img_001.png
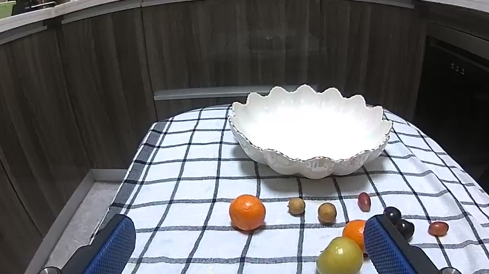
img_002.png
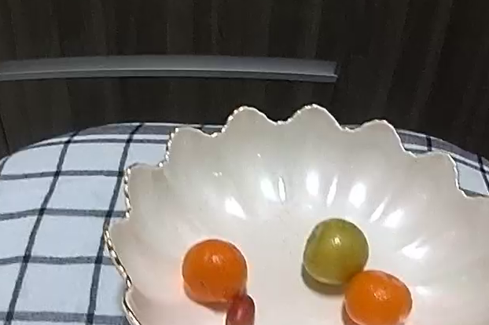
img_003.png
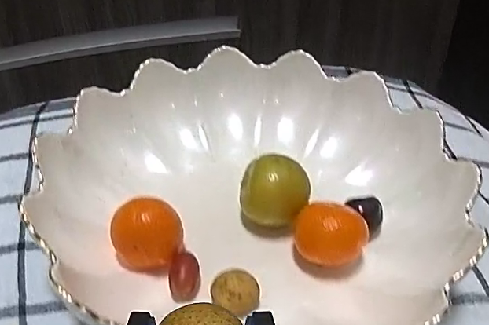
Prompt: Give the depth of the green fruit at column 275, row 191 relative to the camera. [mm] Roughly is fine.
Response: 297 millimetres

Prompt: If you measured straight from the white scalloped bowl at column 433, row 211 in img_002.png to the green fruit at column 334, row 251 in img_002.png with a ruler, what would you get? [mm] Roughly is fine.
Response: 108 millimetres

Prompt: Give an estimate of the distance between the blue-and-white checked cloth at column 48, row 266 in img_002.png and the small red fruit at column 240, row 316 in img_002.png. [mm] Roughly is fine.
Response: 154 millimetres

